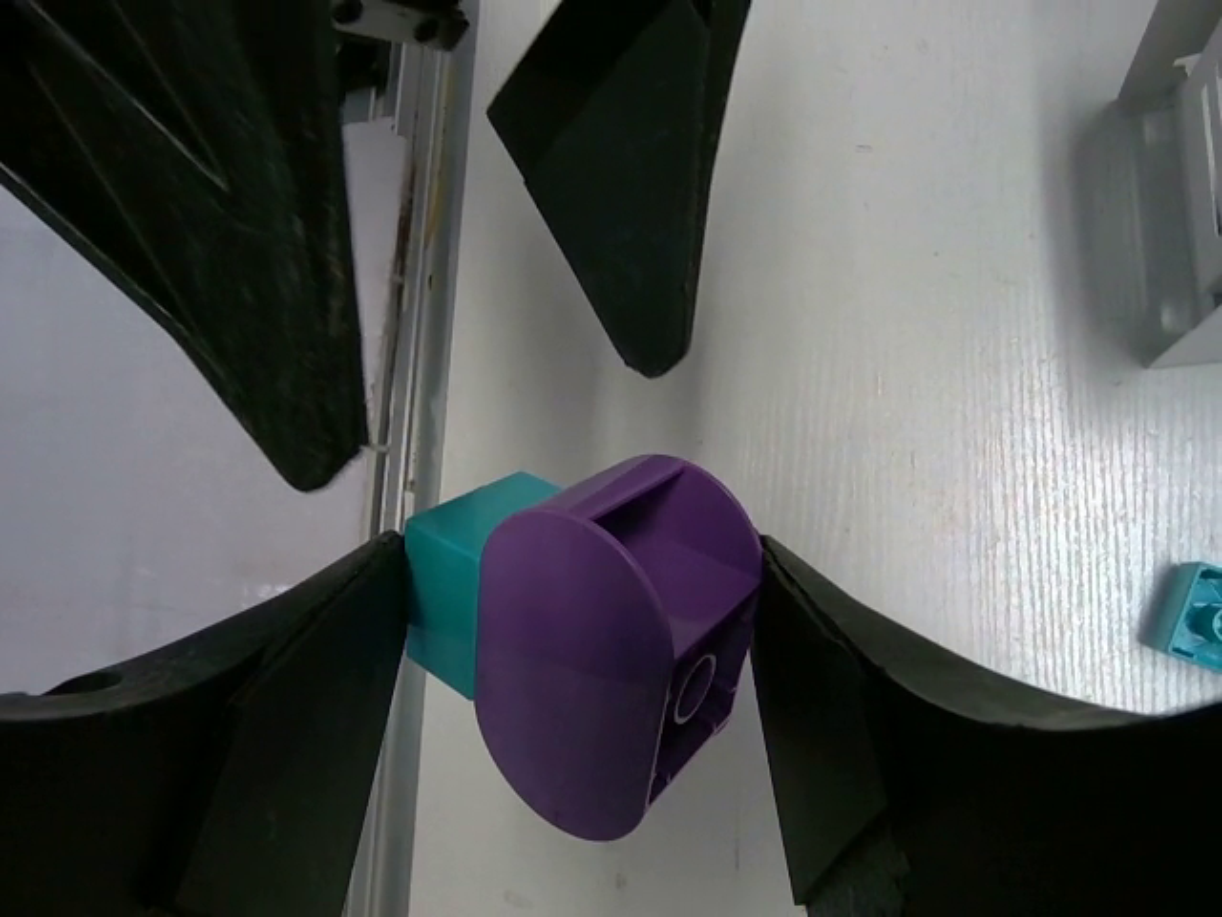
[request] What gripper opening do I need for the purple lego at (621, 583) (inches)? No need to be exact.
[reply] 2 in
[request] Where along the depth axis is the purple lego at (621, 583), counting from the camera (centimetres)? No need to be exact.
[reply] 11 cm
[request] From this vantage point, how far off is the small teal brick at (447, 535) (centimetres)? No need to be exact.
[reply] 13 cm
